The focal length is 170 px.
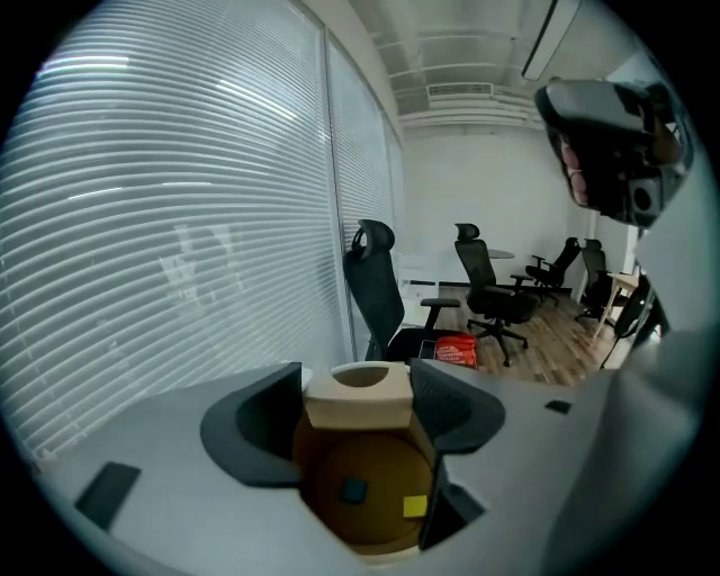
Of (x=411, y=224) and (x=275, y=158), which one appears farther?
(x=411, y=224)

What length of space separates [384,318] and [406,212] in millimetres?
2472

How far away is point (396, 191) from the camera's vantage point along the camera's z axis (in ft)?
6.22

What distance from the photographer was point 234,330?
33.1 cm

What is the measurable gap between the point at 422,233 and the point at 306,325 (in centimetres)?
266.2

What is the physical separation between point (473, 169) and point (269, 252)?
3.30 m

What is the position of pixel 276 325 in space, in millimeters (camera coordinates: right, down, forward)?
(-238, 117, 448)

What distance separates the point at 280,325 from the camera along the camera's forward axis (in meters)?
0.46

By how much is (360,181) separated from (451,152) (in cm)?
259.3

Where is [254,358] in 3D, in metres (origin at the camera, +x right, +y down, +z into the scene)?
(-0.269, 0.189, 0.375)

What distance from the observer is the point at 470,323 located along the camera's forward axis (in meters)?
1.64

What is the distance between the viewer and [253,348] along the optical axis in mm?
375

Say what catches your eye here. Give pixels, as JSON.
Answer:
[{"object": "tan arch-shaped block", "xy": [361, 394]}, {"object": "brown container", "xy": [336, 529]}, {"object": "yellow block", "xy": [413, 507]}, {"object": "blue block", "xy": [353, 491]}]

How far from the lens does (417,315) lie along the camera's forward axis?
1.34 m

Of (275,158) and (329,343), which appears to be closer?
(275,158)

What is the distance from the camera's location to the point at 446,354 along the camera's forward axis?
27.62 inches

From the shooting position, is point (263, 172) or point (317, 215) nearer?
point (263, 172)

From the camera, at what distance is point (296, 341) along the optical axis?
1.713 ft
